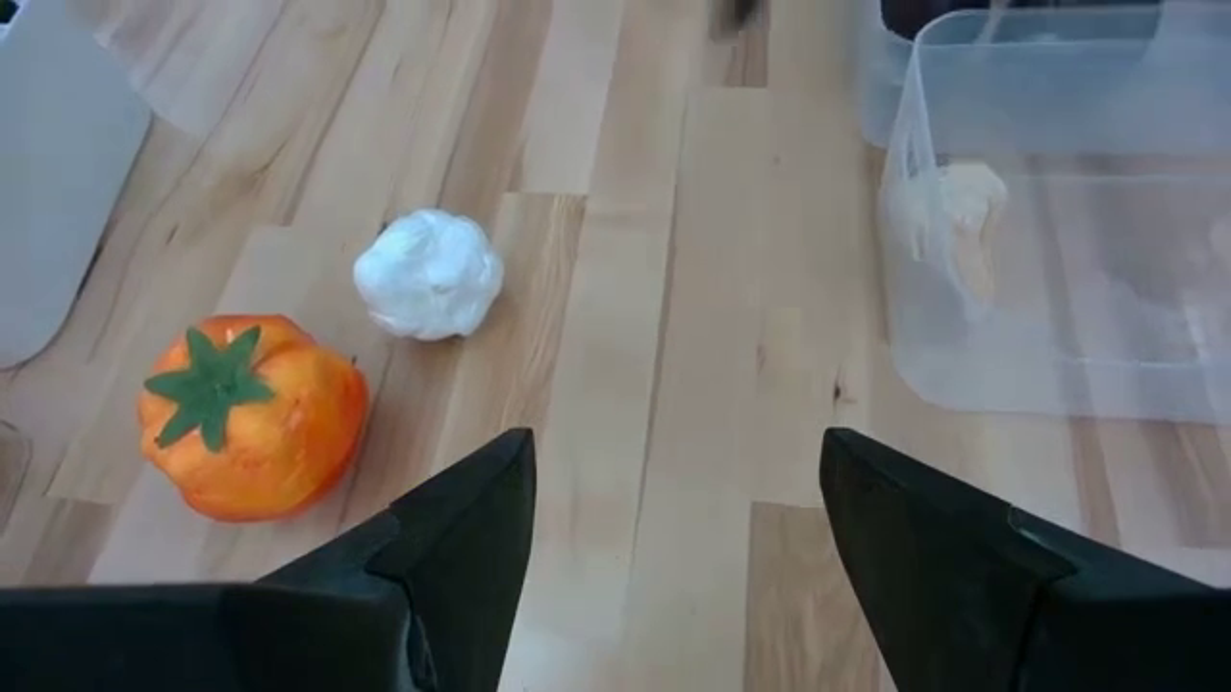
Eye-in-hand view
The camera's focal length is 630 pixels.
**Planning a pinch grasp on the garlic: how wide is it? Use inches.**
Approximately 2.3 in

**How wide do my fingers need to spread to hold the fruit? Use inches.**
Approximately 3.0 in

**Which is farther out, the fruit or the garlic?**
The garlic

